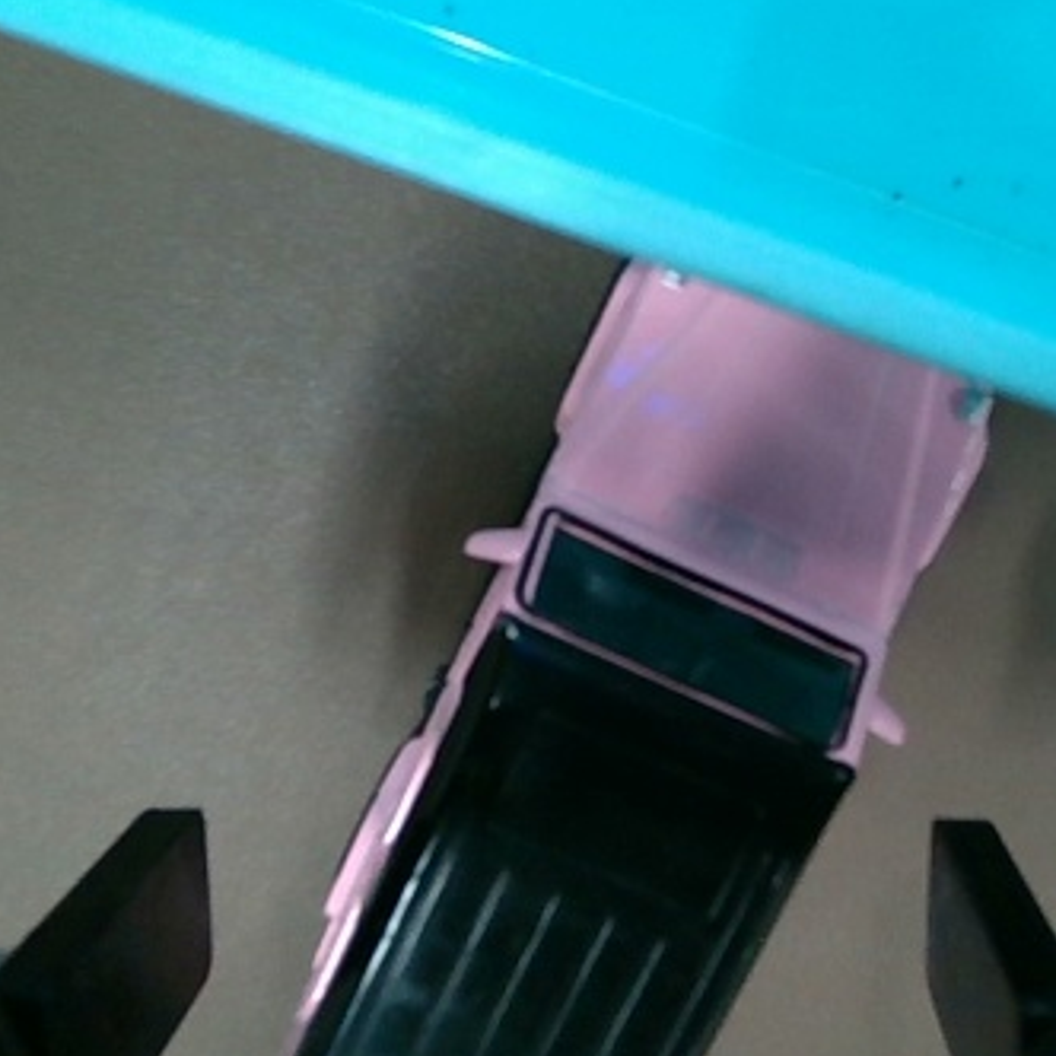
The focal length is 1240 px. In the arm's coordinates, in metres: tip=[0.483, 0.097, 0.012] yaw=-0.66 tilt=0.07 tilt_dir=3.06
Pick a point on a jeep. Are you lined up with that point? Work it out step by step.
Jeep: pixel (653, 806)
Going straight down, the gripper lands at: (578, 840)
Gap right in the picture ≈ 0.012 m
Gap up in the picture ≈ 0.019 m
Picture right, in the arm's axes = (cos(yaw), sin(yaw)) = (cos(-0.66), sin(-0.66)) = (0.790, -0.613)
Picture up, in the arm's axes = (-sin(yaw), cos(yaw)) = (0.613, 0.790)
Move = gap right × picture right + gap up × picture up = 0.012 × (0.790, -0.613) + 0.019 × (0.613, 0.790) = (0.021, 0.008) m
Goal = tip + move = (0.483, 0.097) + (0.021, 0.008) = (0.504, 0.105) m
Length of the move = √(0.021² + 0.008²) = 0.022 m
Lined up (within 0.02 m)? 0.022 ≥ 0.02, so no
